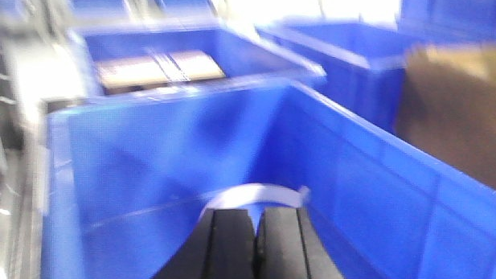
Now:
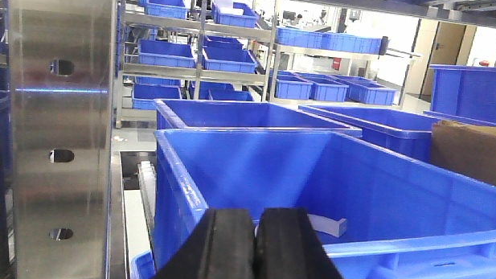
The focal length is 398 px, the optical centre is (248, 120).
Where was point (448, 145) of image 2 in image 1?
[423, 84]
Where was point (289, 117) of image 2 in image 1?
[240, 53]
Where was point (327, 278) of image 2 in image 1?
on the gripper
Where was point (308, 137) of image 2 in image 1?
[259, 94]
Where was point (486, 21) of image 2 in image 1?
out of view
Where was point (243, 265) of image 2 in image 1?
on the gripper
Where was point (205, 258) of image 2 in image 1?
on the gripper
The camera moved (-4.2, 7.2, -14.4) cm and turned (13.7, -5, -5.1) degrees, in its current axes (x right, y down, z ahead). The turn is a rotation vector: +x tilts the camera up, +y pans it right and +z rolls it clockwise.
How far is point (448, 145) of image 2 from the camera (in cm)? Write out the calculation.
In image 1: (423, 84)
Lens distortion: small
With the camera's turn undone = (423, 84) rotated by (-13.7, 5, 5.1) degrees = (467, 199)
Shift in y = 199 - 145 = 54 px
Pixels from centre = 199 - 120 = 79 px
Depth = (focal length * move down - pixels from centre * move ahead) / shift = (398 * 7.2 - 79 * (-14.4)) / 54 = (2865.6 - (-1137.6)) / 54 = 4003.2 / 54 = 74.1 cm
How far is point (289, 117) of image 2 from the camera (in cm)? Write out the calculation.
In image 1: (240, 53)
Lens distortion: small
With the camera's turn undone = (240, 53) rotated by (-13.7, 5, 5.1) degrees = (276, 150)
Shift in y = 150 - 117 = 33 px
Pixels from centre = 150 - 120 = 30 px
Depth = (focal length * move down - pixels from centre * move ahead) / shift = (398 * 7.2 - 30 * (-14.4)) / 33 = (2865.6 - (-432)) / 33 = 3297.6 / 33 = 99.9 cm
